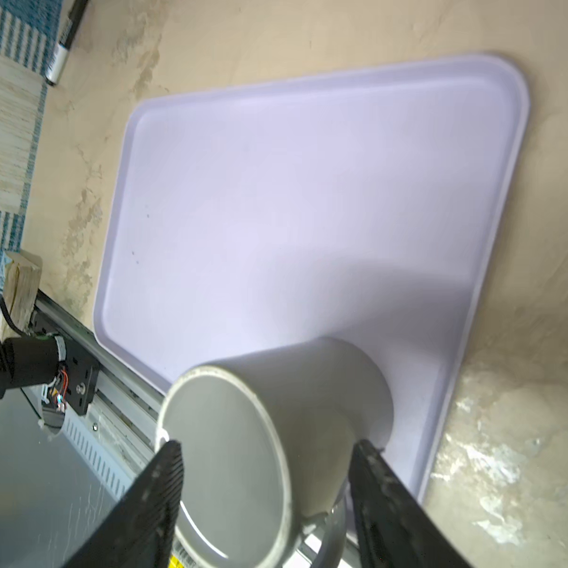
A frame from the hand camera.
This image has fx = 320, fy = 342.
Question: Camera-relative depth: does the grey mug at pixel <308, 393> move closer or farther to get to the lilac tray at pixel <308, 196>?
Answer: Farther

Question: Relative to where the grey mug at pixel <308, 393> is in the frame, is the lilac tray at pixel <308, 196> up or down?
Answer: Up

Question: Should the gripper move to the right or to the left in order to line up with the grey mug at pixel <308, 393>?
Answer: Right

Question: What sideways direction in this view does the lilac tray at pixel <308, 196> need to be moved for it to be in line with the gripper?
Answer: Left

